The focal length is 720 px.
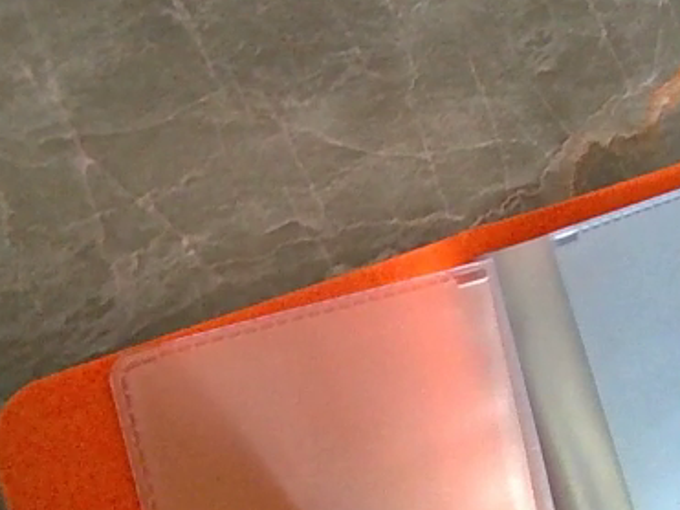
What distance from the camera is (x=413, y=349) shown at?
0.106m

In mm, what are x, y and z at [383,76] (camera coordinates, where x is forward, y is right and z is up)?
(120, 7, 29)

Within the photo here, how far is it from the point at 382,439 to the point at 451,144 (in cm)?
5.2

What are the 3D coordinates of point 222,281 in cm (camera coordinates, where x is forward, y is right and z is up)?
(10.6, -1.7, -0.4)

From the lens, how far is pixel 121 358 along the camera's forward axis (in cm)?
9.2

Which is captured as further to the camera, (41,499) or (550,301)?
(550,301)

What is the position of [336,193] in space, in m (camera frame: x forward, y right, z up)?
(0.114, 0.000, 0.009)

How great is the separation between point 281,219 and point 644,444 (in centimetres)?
7.0

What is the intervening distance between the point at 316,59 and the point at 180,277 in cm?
4.1

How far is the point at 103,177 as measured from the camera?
102 mm

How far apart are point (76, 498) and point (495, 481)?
0.197 ft

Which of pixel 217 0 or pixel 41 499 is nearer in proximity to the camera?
pixel 41 499

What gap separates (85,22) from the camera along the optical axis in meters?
0.104

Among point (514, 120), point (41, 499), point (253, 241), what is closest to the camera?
point (41, 499)

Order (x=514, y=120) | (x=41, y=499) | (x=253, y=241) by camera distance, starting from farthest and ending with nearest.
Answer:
1. (x=514, y=120)
2. (x=253, y=241)
3. (x=41, y=499)

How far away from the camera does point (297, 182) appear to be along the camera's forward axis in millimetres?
112

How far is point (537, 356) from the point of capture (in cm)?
11.3

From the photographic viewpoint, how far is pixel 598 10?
0.140 meters

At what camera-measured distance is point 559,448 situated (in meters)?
0.111

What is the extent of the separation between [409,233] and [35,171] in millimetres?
56

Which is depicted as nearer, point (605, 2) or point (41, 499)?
point (41, 499)

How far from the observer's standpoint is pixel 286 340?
0.099m
